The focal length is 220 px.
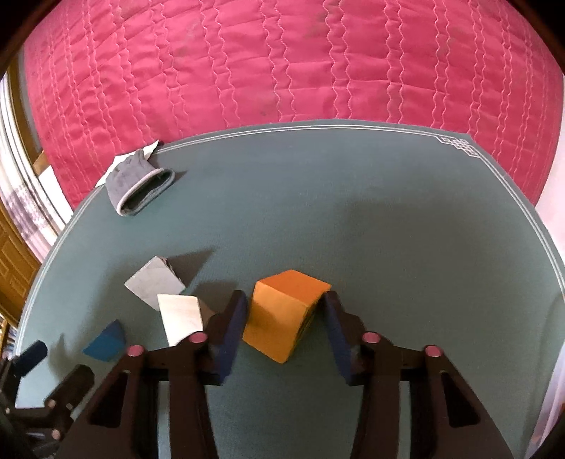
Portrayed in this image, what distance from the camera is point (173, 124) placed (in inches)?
13.75

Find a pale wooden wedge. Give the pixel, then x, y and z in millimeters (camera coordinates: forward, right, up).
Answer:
(182, 318), at (113, -60, -47)

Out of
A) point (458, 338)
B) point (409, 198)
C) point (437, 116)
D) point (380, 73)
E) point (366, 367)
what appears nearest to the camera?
point (366, 367)

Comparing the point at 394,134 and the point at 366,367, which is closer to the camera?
the point at 366,367

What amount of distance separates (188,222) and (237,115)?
0.828ft

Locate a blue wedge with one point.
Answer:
(106, 343)

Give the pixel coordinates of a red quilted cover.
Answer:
[283,64]

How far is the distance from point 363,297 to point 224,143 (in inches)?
11.70

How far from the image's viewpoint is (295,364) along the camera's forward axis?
0.107 metres

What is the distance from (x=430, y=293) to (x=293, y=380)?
104 mm

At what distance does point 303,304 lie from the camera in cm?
9.7

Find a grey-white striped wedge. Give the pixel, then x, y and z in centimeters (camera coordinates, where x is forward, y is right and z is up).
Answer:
(154,282), at (12.1, -8.3, -2.8)

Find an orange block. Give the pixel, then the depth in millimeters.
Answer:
[286,313], 101 millimeters

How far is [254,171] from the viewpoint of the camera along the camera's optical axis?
0.241 m

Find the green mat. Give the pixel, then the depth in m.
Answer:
(388, 230), 0.161 m

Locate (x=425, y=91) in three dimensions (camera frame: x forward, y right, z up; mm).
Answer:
(263, 259, 269)

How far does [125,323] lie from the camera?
5.13 inches

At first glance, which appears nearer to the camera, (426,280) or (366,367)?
(366,367)

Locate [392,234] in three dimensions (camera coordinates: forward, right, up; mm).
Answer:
(157, 86, 3)

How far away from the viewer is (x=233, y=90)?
0.308 m

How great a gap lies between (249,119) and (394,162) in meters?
0.261

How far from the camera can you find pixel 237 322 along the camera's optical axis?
0.320 ft

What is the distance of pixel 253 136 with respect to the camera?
0.314 metres
